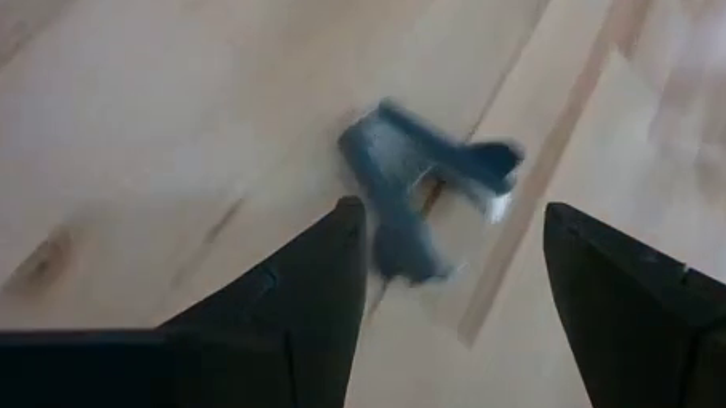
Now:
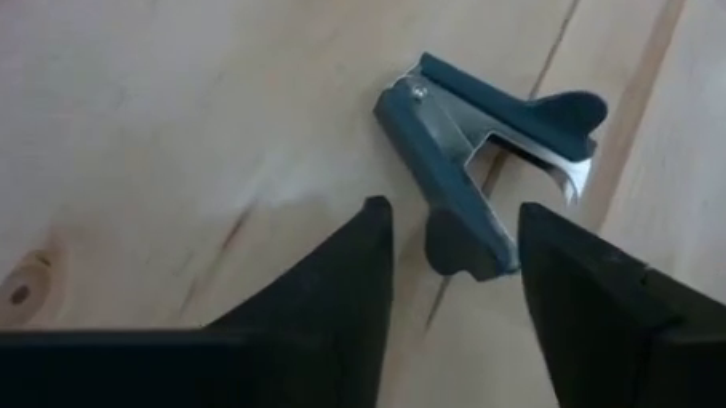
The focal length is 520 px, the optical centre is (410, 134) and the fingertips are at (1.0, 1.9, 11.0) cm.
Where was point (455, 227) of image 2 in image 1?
[398, 239]
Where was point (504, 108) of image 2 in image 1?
[444, 147]
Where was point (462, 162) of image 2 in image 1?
[407, 188]
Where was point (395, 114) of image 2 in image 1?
[355, 146]
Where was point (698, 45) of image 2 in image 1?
[611, 104]
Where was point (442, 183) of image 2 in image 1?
[388, 204]
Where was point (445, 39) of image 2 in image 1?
[401, 87]
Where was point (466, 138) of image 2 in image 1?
[411, 169]
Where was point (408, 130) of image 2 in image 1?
[365, 159]
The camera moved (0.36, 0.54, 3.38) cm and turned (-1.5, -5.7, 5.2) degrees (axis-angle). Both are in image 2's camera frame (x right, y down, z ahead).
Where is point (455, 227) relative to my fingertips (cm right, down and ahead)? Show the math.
In image 1: (398, 239)
Lens distortion: small
With the camera's turn undone = (398, 239) rotated by (1.5, 5.7, -5.2) degrees = (459, 224)
Disparity in x = 459 - 455 = 4 px, too small to triangulate
Depth ≈ 13.0 cm
Right of the camera = (x - centre x) * depth / focal length = (455 - 410) * 13.0 / 520 = 1.1 cm
Down from the camera = (y - centre y) * depth / focal length = (227 - 134) * 13.0 / 520 = 2.3 cm
Offset = (right, down, depth) - fingertips = (1.1, 2.3, 13.0) - (1.0, 1.9, 11.0) = (0.1, 0.4, 2.0) cm
Would the fingertips close on that exact spot? no
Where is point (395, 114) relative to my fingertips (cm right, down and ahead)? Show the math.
In image 1: (355, 146)
Lens distortion: small
With the camera's turn undone = (355, 146) rotated by (1.5, 5.7, -5.2) degrees = (408, 135)
Disparity in y = 135 - 114 = 21 px
Pixels from centre = 135 - 134 = 1 px
Depth = (focal length * move down - pixels from centre * move ahead) / disparity = (520 * 0.54 - 1 * 3.38) / 21 = (280.8 - 3.38) / 21 = 277.42 / 21 = 13.2 cm
Right of the camera = (x - centre x) * depth / focal length = (395 - 410) * 13.2 / 520 = -0.4 cm
Down from the camera = (y - centre y) * depth / focal length = (114 - 134) * 13.2 / 520 = -0.5 cm
Offset = (right, down, depth) - fingertips = (-0.4, -0.5, 13.2) - (1.0, 1.9, 11.0) = (-1.4, -2.4, 2.2) cm
Would the fingertips close on that exact spot? no
